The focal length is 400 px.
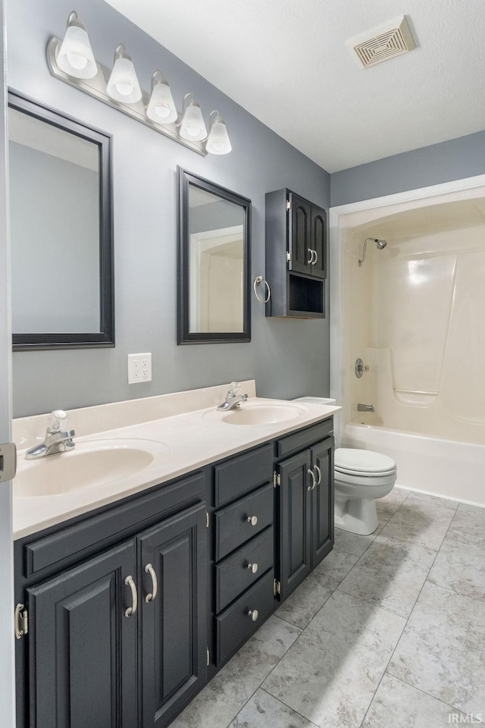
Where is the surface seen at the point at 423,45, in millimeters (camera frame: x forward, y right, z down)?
(1801, 823, -1442)

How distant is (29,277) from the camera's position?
1.32 metres

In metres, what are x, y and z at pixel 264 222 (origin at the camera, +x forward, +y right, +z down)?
(2.42, 0.13, -0.86)

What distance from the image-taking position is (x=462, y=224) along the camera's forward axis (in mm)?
3352

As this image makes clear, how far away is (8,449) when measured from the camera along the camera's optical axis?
624mm

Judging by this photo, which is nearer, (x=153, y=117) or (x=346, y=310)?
(x=153, y=117)

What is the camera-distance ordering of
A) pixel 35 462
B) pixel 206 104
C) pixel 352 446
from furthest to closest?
pixel 352 446 → pixel 206 104 → pixel 35 462

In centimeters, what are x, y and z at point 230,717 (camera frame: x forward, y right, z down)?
(122, -4, 108)

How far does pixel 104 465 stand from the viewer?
4.31 feet

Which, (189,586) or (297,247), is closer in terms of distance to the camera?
(189,586)

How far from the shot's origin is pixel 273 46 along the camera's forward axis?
70.5 inches

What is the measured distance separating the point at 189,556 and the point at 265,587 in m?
0.56

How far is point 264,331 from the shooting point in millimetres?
2477

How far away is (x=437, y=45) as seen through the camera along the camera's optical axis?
1.80m

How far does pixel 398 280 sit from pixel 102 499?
11.7ft

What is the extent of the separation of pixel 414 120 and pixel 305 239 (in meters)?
0.97

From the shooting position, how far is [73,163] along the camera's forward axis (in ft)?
4.68

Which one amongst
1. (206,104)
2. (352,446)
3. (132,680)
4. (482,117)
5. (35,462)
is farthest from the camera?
(352,446)

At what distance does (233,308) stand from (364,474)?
3.84ft

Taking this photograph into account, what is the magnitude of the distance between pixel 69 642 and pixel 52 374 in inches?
32.8

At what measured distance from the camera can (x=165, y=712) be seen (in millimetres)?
1094

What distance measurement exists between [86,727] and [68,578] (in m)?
0.36

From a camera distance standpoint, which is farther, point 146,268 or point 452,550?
point 452,550
